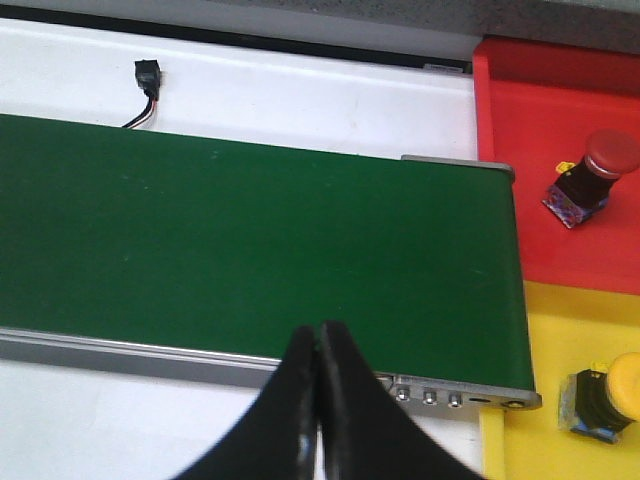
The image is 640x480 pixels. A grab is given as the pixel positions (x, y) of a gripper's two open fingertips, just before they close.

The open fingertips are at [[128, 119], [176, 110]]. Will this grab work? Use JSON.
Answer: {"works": false, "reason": "misses"}

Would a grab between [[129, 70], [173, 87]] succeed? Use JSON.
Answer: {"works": true}

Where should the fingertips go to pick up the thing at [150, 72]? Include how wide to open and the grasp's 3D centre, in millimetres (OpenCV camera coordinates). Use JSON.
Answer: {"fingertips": [[127, 89], [173, 83]], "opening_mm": 42, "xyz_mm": [-153, -131, 458]}

